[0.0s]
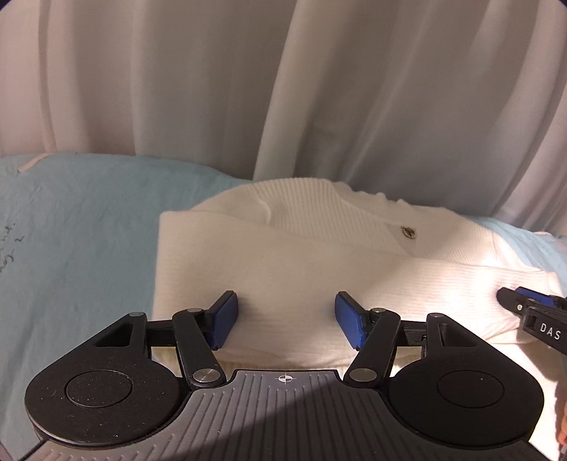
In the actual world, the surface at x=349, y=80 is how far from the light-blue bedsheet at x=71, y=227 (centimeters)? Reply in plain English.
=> approx 35.7 cm
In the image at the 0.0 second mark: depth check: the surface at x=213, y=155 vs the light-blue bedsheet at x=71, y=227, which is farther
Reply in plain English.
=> My answer is the surface at x=213, y=155.
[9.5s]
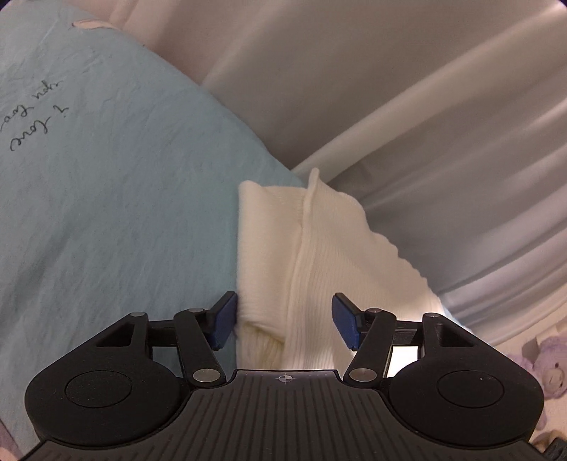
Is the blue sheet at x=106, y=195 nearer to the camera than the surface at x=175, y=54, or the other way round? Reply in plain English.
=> That would be the blue sheet at x=106, y=195.
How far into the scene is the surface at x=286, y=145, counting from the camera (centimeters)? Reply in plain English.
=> Looks like 36.8 cm.
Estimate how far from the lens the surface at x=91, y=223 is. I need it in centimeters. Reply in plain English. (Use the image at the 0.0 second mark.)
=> I'd say 20.5 cm.
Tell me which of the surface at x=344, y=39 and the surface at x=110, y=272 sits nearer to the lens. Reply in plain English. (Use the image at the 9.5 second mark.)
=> The surface at x=110, y=272 is closer.
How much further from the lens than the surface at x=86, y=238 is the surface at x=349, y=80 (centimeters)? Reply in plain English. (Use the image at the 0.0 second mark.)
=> Close to 9.9 cm.
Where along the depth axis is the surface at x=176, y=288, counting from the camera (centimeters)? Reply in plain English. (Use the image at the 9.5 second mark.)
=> It's 14.5 cm away.
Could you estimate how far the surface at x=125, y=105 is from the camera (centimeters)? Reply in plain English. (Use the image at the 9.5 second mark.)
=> 18.3 cm, roughly.
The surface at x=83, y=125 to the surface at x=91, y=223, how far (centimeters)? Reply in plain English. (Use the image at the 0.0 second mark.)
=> 21.9 cm
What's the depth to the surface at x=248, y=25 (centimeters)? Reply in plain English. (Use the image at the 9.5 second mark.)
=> I'd say 24.5 cm.
